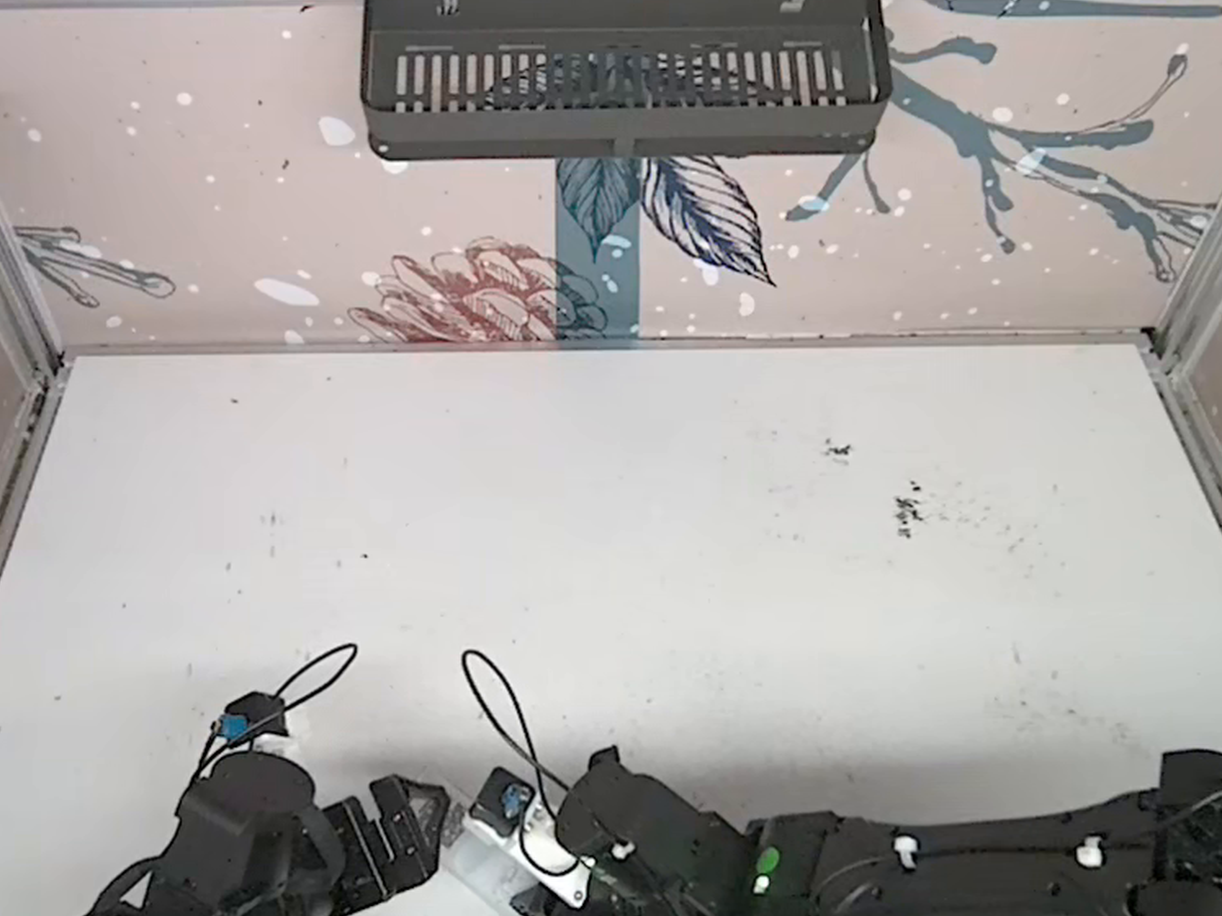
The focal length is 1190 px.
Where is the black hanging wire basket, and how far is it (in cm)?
(447, 66), 97.9 cm
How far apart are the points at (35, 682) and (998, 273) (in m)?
1.01
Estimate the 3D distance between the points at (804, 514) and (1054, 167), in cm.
41.5
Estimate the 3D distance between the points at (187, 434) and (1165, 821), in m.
0.95
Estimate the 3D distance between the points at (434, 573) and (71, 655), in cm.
31.7
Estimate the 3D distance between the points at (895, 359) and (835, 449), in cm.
17.6
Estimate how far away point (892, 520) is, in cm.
110.3
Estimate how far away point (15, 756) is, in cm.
96.6
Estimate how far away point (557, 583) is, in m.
1.06
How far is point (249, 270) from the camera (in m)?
1.23
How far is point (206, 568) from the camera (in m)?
1.09
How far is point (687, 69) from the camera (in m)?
1.09
